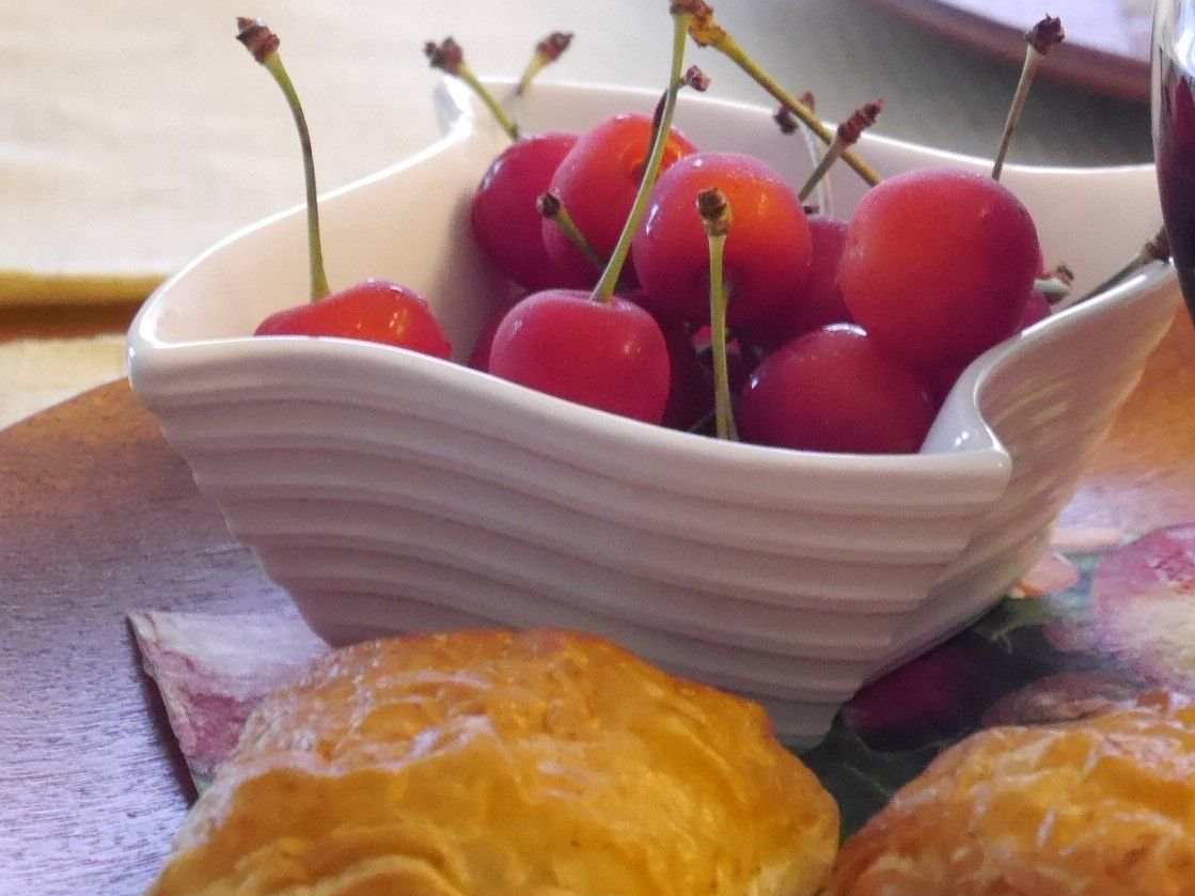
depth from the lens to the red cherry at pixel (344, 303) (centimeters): 49.7
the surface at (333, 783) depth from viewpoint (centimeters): 44.0
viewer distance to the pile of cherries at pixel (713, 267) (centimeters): 48.5
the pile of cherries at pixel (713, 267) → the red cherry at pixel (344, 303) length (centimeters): 4.6
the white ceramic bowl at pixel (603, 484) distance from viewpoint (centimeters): 47.3
